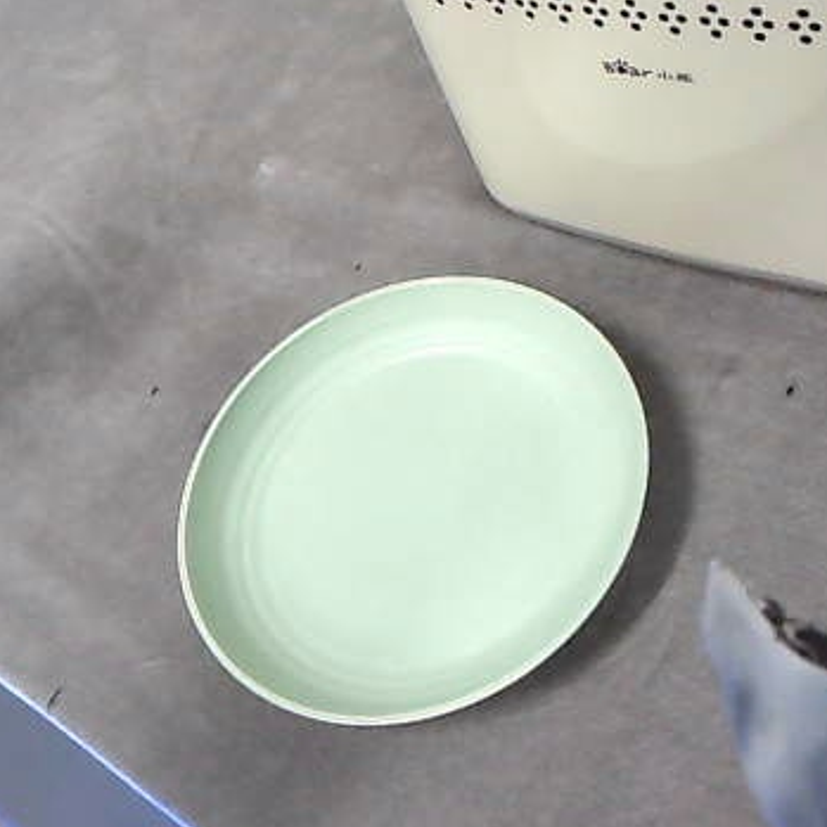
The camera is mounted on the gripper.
If I poke the toaster on its left side, will it slide toward the centre of the photo?
(1) no
(2) yes
Answer:
(1) no
If this photo were printed on thin paper and viewed from the front, which side would the toaster be on, left or right?
(1) right
(2) left
Answer:
(1) right
